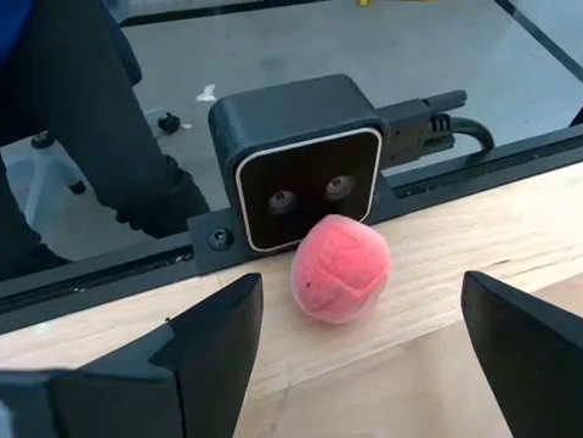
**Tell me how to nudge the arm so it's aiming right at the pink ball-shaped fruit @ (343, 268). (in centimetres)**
Left 0.5 cm, up 0.3 cm.

